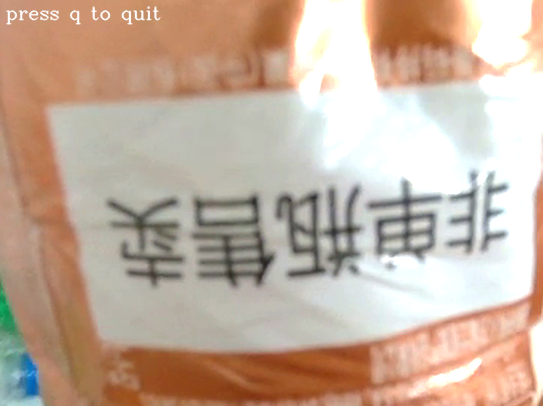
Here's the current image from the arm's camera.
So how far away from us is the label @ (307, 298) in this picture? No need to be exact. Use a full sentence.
The label @ (307, 298) sits 2 inches from the camera.
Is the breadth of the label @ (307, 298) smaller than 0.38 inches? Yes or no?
no
